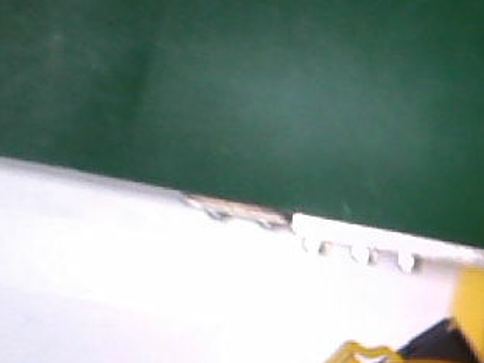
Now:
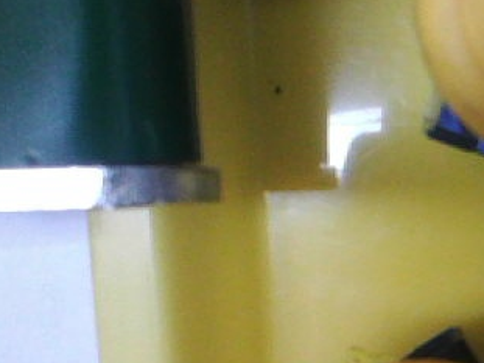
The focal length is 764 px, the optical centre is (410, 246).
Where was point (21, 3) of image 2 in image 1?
out of view
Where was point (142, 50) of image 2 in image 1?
out of view
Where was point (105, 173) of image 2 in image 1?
out of view
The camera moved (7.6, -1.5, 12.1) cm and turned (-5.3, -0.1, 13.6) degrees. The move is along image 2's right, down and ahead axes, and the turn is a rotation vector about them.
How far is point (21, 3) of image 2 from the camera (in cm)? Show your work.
In image 1: out of view, so can't triangulate
Depth ≈ 9.7 cm
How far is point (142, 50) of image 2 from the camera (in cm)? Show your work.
In image 1: out of view, so can't triangulate
Depth ≈ 10.2 cm
